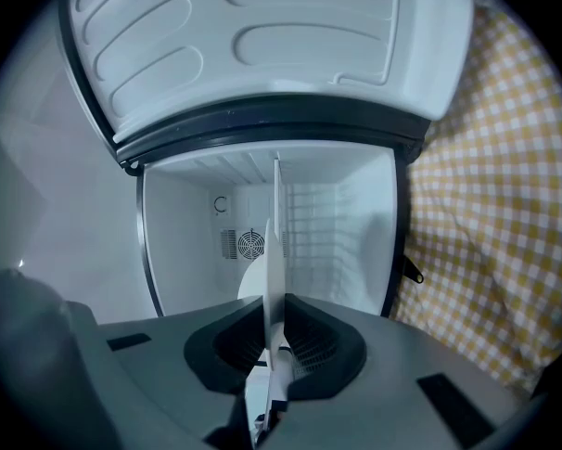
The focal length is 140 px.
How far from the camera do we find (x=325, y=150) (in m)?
0.179

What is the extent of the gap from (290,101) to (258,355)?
21.1 cm

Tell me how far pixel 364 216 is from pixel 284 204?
205 mm

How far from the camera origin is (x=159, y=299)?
20.6 centimetres

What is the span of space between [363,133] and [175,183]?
0.342m

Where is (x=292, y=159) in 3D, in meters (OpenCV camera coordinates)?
(0.018, -0.102, 0.207)

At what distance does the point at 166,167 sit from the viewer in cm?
19.2

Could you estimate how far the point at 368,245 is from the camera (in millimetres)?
235

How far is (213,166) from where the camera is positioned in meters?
0.220

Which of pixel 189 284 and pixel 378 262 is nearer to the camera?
pixel 378 262

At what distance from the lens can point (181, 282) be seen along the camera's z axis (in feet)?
0.879

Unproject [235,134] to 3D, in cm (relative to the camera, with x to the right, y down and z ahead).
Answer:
(-5.2, -10.5, 14.1)

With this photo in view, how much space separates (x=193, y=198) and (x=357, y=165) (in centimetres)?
36.6

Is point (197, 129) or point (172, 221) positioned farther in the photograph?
point (172, 221)

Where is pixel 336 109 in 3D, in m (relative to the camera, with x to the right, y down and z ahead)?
(0.055, -0.115, 0.112)

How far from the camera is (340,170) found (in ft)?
0.823

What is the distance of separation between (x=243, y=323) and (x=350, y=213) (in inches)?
12.28

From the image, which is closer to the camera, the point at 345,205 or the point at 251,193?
the point at 345,205

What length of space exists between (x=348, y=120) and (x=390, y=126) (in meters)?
0.057

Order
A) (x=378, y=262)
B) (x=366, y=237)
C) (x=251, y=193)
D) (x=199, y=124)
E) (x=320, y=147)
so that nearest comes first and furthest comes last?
(x=199, y=124) → (x=320, y=147) → (x=378, y=262) → (x=366, y=237) → (x=251, y=193)

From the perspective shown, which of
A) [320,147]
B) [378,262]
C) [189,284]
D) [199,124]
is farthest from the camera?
[189,284]

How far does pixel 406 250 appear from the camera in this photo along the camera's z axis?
0.589ft

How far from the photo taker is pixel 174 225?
26.0cm
